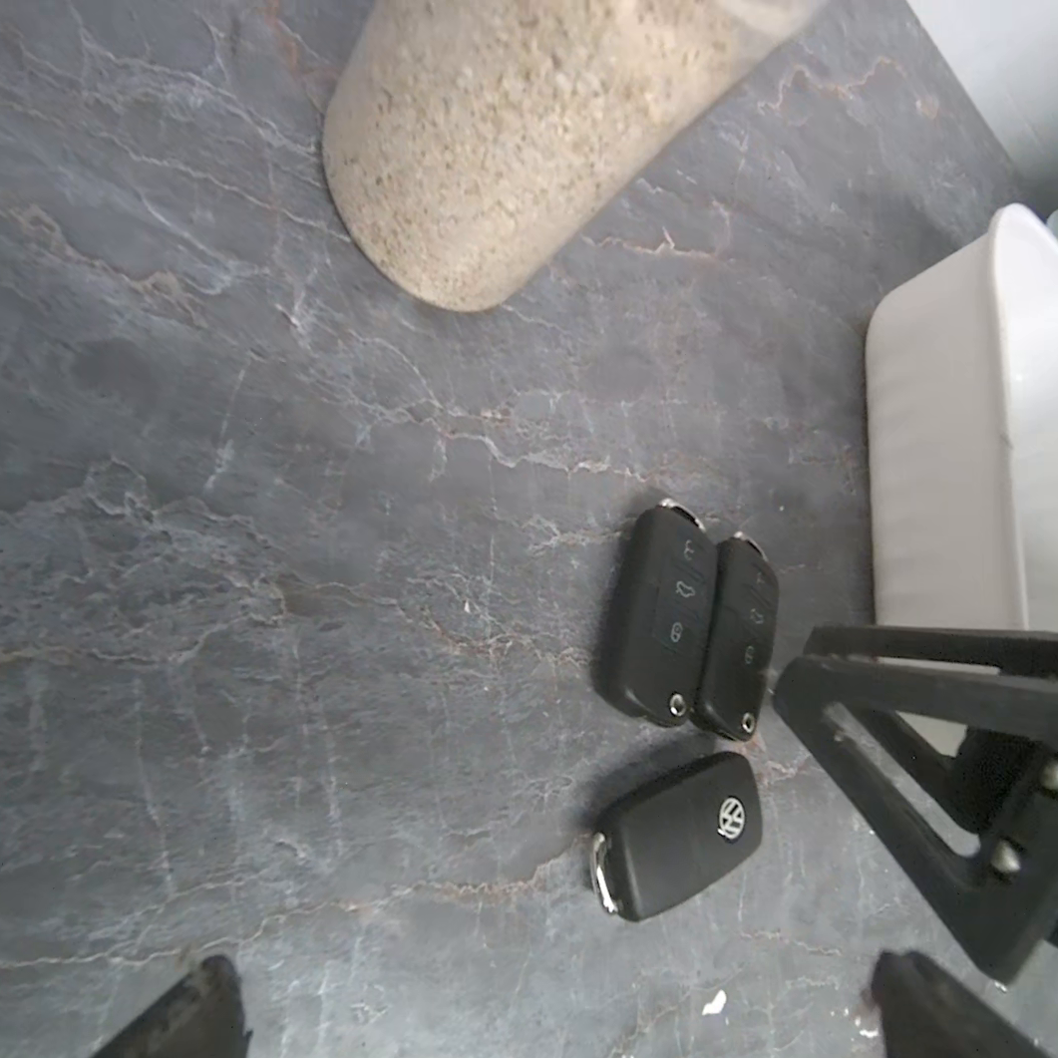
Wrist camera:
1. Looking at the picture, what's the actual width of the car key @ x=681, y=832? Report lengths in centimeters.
~3.5 centimeters
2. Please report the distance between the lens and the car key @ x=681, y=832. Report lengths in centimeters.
~20.1 centimeters
